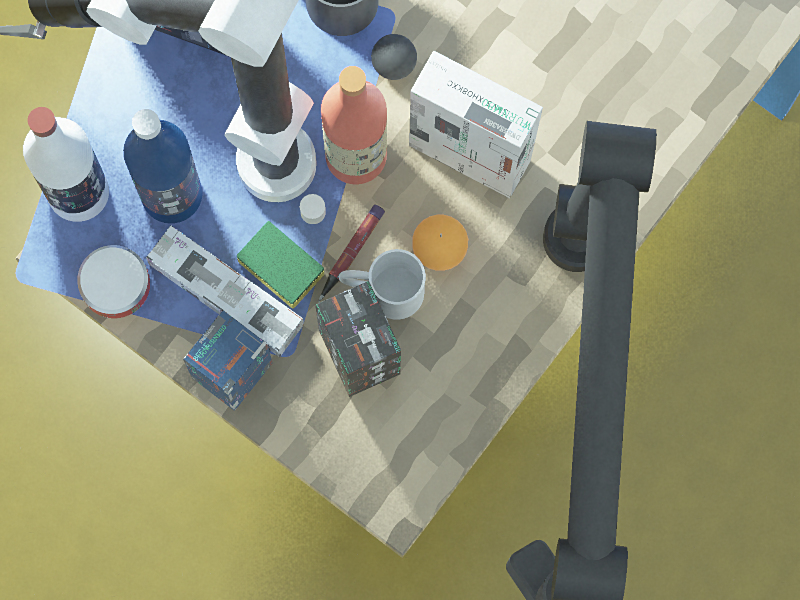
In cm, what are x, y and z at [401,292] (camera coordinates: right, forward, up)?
(0.2, 270.6, 0.9)

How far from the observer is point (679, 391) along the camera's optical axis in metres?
3.61

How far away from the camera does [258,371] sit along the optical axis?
8.663 feet

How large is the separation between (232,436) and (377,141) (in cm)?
109.9

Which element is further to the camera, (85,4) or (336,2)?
(336,2)

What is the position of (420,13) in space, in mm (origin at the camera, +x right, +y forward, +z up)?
(26, 2787, 359)

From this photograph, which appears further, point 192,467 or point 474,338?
point 192,467

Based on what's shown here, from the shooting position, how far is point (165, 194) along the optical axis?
8.514 ft

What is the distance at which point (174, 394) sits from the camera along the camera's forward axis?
360.2cm

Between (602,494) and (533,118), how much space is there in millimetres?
519

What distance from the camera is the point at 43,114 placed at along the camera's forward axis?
2.44 meters

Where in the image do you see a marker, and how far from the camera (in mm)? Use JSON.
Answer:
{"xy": [353, 248], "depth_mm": 2705}

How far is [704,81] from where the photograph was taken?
2.77 metres

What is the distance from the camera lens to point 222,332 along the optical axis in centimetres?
257.3

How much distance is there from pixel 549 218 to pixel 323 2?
14.85 inches

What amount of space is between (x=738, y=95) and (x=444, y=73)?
0.43m

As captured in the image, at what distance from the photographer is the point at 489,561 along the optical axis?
354.8 centimetres

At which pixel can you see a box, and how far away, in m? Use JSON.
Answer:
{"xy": [359, 338], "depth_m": 2.541}

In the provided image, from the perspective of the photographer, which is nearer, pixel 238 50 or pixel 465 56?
pixel 238 50
